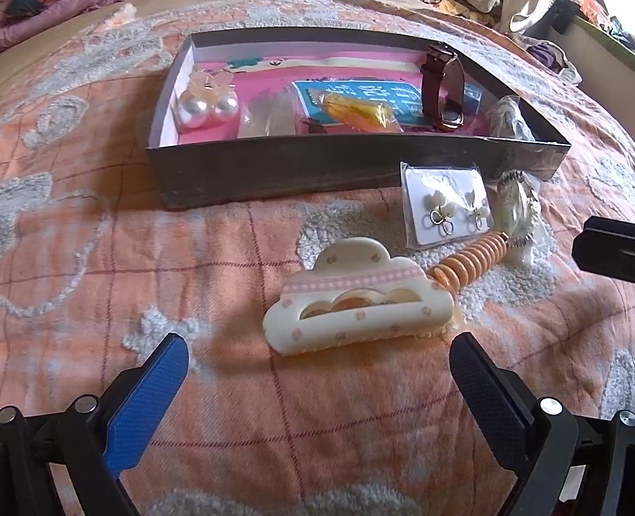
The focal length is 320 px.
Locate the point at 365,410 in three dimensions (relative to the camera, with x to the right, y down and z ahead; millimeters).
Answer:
(19, 60, 117)

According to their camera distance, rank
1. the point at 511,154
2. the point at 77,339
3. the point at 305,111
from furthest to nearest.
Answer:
the point at 305,111, the point at 511,154, the point at 77,339

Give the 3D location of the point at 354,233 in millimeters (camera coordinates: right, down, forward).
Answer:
(19, -13, 167)

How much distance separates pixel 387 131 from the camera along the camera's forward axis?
159 millimetres

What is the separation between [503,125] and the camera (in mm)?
208

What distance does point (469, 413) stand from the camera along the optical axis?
11.7 centimetres

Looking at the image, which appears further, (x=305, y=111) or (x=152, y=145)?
(x=305, y=111)

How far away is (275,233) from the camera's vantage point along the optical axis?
0.160 metres

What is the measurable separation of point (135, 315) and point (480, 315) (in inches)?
6.53

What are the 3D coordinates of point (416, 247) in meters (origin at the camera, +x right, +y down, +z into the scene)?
(0.050, -0.005, 0.159)

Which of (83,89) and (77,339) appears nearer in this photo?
(77,339)

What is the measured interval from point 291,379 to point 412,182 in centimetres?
11.0

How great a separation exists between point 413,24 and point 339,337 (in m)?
0.686

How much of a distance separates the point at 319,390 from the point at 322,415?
0.034 feet

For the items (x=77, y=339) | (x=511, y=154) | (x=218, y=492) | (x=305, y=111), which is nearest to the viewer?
(x=218, y=492)

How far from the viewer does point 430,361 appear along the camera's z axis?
129mm

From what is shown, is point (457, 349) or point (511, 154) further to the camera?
point (511, 154)

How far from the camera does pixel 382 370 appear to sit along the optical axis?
0.417 feet

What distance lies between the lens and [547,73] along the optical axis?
465 mm

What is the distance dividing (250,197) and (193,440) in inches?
4.78

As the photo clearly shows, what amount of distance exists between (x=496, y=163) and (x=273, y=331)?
179mm

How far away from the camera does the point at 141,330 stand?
125 millimetres

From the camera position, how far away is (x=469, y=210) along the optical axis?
0.558 feet
